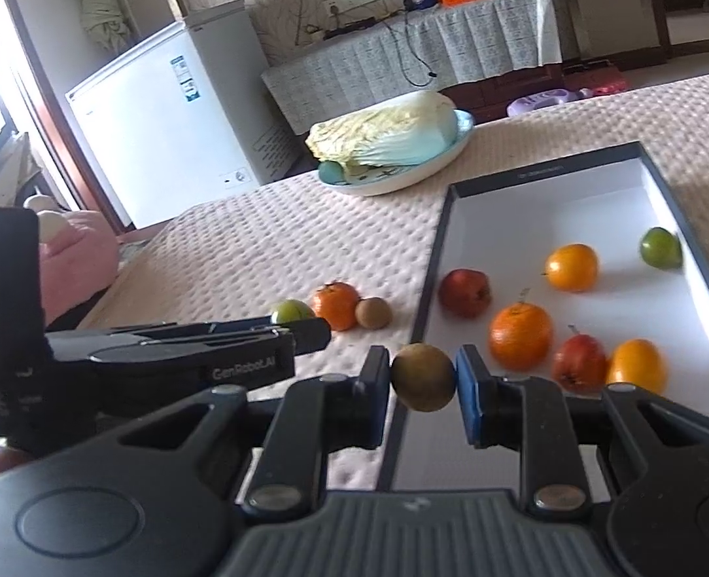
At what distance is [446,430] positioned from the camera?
25.8 cm

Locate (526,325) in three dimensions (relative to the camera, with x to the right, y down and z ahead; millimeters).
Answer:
(93, 21, 255)

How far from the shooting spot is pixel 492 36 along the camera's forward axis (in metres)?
1.545

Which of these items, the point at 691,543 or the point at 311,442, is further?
the point at 311,442

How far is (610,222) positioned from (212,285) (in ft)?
1.354

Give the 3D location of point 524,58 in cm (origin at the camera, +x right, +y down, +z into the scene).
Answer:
(61.7, -84.6, 157.2)

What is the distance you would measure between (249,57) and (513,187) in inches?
77.46

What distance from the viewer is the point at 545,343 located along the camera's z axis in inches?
9.94

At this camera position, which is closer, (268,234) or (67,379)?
(67,379)

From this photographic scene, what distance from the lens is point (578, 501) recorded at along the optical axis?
54 millimetres

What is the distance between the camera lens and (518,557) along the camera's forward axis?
4.7 centimetres

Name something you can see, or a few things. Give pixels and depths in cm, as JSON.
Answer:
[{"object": "white freezer", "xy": [176, 118], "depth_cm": 186.8}, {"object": "tangerine", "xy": [335, 305], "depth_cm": 36.5}, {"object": "grey box", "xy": [549, 174], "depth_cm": 37.3}, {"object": "brown fruit", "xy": [423, 377], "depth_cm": 12.8}]

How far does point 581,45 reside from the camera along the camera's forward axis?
5.847ft

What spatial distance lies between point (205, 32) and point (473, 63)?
3.545 feet

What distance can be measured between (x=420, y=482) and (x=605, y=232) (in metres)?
0.229

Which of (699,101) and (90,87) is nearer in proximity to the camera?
(699,101)

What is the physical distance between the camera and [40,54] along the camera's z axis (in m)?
1.865

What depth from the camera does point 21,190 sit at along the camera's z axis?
3.876 ft
